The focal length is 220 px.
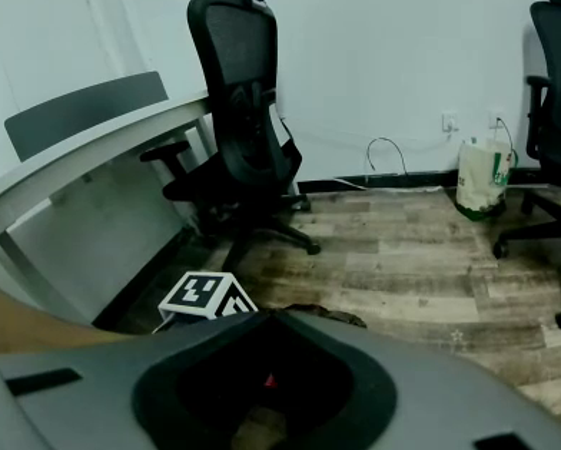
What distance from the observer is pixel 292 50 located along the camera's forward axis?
857 mm

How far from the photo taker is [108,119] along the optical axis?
731mm

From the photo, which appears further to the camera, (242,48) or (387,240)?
(387,240)

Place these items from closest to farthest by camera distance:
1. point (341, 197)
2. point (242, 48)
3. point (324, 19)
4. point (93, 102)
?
point (242, 48) < point (93, 102) < point (324, 19) < point (341, 197)

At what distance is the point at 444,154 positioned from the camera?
94.6 centimetres

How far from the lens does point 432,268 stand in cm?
71.3

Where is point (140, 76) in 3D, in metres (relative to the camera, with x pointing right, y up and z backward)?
(-0.697, 0.732, -0.820)

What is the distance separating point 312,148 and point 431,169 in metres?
0.672

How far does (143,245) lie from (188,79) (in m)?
0.969

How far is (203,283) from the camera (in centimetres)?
23.6

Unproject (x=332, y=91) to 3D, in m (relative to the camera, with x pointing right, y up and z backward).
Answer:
(0.263, 0.655, -0.939)

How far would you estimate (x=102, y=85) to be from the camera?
2.191 ft

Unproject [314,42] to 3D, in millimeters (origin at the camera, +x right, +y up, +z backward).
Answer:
(165, 845, -808)

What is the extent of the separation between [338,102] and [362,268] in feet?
2.612

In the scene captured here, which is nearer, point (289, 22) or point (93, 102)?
point (93, 102)

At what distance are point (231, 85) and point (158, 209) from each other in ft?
2.835

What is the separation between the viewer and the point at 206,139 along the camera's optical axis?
126.1 centimetres

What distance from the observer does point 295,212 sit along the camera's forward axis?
1.259m

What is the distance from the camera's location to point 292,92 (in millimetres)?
996

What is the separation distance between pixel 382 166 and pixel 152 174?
129.6 cm

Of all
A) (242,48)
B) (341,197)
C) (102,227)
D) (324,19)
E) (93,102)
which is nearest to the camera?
(242,48)

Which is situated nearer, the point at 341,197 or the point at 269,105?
the point at 269,105

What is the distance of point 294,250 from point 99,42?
1.475 metres
